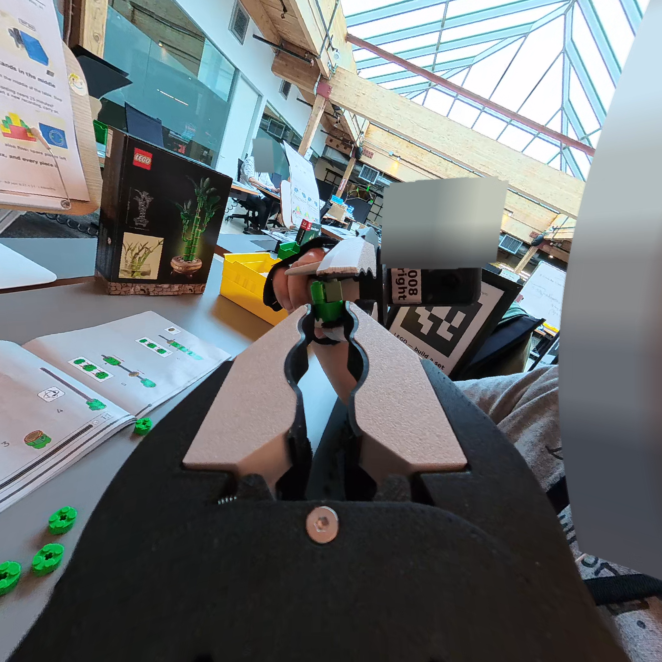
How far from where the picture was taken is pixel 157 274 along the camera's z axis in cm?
54.5

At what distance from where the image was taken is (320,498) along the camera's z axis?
0.32 meters

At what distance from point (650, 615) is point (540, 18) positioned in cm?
770.5

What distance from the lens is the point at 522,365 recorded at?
1.12 meters

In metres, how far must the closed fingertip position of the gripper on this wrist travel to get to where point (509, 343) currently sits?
1.12

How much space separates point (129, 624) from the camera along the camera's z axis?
40 millimetres

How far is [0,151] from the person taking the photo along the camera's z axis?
13.60 inches

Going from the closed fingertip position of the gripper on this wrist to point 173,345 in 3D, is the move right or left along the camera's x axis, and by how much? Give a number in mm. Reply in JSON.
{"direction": "left", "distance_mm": 259}

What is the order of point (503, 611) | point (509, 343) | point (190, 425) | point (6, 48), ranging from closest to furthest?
1. point (503, 611)
2. point (190, 425)
3. point (6, 48)
4. point (509, 343)

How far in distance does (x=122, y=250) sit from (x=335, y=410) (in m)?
0.46

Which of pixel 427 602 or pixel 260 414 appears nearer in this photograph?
pixel 427 602

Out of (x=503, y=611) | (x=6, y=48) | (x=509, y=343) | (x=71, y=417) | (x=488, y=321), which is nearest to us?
(x=503, y=611)

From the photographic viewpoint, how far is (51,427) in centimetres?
26.9

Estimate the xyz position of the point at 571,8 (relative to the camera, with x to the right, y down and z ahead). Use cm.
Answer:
(373.0, -499.6, 430.2)

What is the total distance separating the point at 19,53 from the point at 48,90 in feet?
0.12

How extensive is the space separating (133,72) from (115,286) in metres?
5.12

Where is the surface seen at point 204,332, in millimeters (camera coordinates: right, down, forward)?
(-241, 4, 529)

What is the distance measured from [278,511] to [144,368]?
0.42 m

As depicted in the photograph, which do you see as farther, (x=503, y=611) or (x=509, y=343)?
(x=509, y=343)

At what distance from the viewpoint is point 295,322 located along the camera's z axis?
11.6 cm

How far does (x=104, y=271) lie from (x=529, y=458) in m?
0.69

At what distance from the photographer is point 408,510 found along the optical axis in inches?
2.05

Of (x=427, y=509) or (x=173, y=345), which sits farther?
(x=173, y=345)

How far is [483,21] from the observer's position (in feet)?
15.98

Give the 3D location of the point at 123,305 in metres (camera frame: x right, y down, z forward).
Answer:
(-0.367, -0.045, 0.492)

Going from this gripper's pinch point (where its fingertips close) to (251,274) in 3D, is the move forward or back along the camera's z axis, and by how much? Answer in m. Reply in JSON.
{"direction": "forward", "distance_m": 0.487}

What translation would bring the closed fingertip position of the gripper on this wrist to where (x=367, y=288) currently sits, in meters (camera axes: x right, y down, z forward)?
(0.032, -0.022, 0.084)
